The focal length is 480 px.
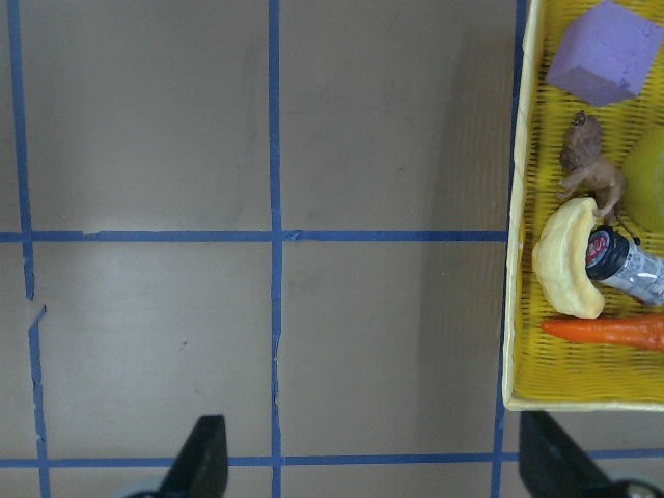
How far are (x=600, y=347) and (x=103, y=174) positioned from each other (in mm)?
525

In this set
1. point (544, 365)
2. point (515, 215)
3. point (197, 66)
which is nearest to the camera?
point (515, 215)

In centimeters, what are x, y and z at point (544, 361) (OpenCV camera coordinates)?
(21.3, 11.2, 48.7)

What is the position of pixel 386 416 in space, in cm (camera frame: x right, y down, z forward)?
(5.6, 17.3, 50.2)

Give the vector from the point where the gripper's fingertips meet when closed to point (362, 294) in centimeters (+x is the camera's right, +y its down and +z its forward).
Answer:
(1.7, -1.4, 32.5)

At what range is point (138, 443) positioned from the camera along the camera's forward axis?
49.8 centimetres

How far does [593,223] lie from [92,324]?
0.495 metres

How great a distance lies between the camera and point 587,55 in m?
0.397

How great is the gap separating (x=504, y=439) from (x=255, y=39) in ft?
1.561

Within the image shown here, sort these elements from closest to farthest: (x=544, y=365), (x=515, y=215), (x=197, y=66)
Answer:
(x=515, y=215), (x=197, y=66), (x=544, y=365)

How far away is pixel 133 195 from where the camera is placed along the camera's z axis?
18.33 inches

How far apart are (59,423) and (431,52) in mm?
525

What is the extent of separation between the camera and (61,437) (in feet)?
1.623

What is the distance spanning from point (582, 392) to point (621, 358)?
0.081 metres

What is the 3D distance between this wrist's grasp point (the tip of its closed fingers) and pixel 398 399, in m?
0.358

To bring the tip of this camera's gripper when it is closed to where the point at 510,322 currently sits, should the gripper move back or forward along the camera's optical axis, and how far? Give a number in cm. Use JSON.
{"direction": "forward", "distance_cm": 26.0}

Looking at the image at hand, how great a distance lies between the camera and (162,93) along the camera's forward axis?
1.490 ft

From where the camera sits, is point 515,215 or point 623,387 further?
point 623,387

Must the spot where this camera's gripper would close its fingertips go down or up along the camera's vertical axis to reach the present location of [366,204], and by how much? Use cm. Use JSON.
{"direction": "up", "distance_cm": 10.3}

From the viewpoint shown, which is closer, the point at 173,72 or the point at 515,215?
the point at 515,215

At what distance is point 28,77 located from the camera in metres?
0.449

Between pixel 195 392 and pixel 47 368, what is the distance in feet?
0.494

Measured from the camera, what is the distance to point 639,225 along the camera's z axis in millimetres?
473

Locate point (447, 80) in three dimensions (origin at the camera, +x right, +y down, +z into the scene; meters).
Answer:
(0.109, -0.163, 0.461)

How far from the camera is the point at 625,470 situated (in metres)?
0.521

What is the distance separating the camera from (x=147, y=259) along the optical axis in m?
0.474

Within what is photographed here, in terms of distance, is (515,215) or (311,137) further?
(311,137)
